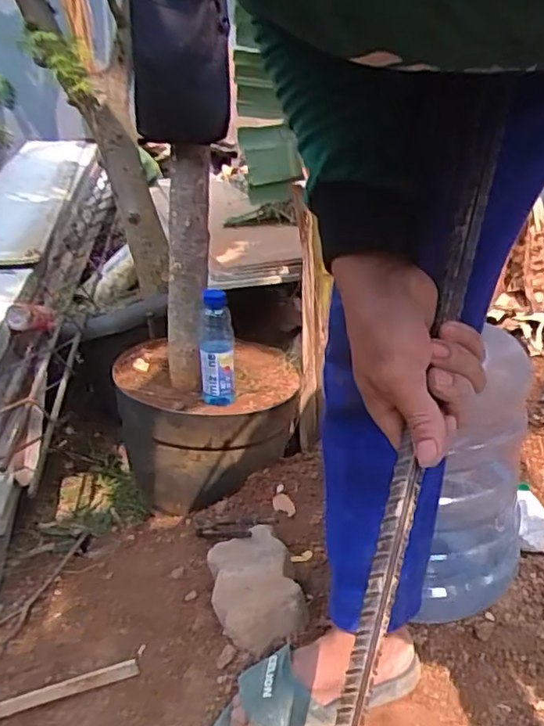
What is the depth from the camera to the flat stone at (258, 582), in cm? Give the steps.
Opposite edges: (232, 538), (278, 645)
Real size across the line of sight ~ 16.6 cm
Size in the image = sqrt((278 - 232)**2 + (645 - 538)**2) = 116 px
Focal length ~ 600 px
Depth = focal length * real size / size in the image = 600 * 16.6 / 116 = 85.9 cm
